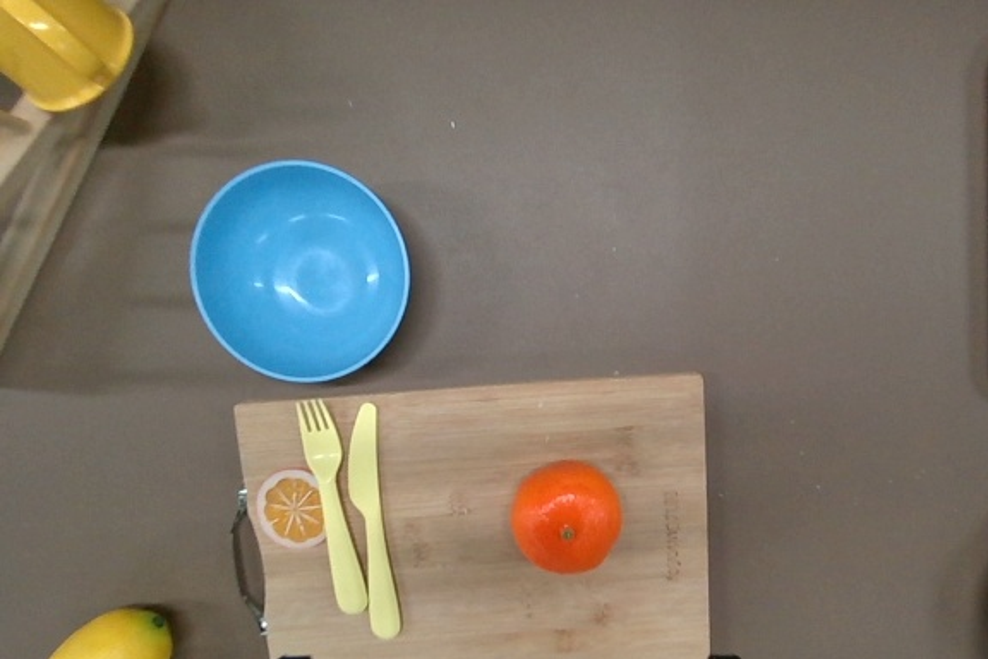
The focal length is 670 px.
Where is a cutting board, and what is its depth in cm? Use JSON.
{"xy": [498, 627], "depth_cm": 49.2}
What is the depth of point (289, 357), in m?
0.438
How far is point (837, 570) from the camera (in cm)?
50.7
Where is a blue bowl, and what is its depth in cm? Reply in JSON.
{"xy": [299, 256], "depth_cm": 44.6}
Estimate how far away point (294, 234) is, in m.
0.439
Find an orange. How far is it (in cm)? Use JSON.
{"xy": [566, 510], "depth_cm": 42.2}
